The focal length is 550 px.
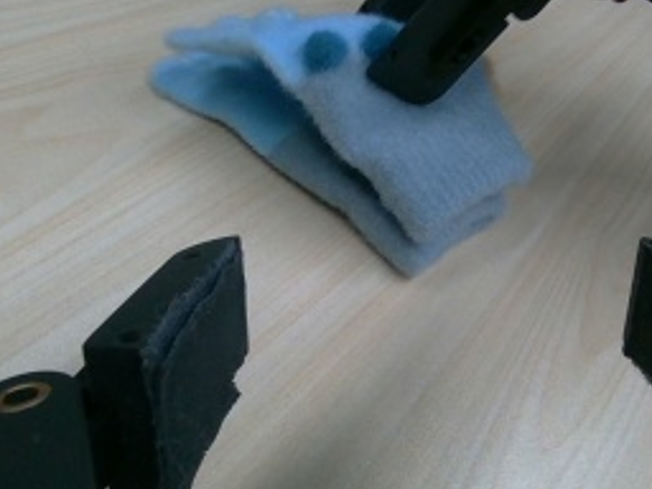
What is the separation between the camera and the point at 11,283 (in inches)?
5.91

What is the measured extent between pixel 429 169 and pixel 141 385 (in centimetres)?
12.1

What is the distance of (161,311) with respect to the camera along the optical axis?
2.94 inches

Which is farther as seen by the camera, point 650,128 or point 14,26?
point 650,128

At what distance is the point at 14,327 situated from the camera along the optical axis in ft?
0.471

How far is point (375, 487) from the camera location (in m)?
0.138

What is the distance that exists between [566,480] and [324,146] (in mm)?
126

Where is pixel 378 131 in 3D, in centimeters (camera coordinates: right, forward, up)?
(1.6, 16.7, 3.5)

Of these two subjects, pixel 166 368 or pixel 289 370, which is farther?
pixel 289 370

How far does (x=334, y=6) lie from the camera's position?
27.5 cm

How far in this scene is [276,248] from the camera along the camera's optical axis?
0.176 m

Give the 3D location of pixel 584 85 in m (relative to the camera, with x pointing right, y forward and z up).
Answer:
(0.144, 0.292, 0.089)

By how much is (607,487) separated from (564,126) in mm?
175

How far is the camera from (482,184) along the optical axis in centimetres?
17.5

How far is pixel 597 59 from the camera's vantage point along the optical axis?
31.6 cm

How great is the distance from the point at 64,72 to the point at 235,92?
2.31 inches

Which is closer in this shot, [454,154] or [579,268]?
[454,154]

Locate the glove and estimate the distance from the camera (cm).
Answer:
[360, 133], 16.6 cm
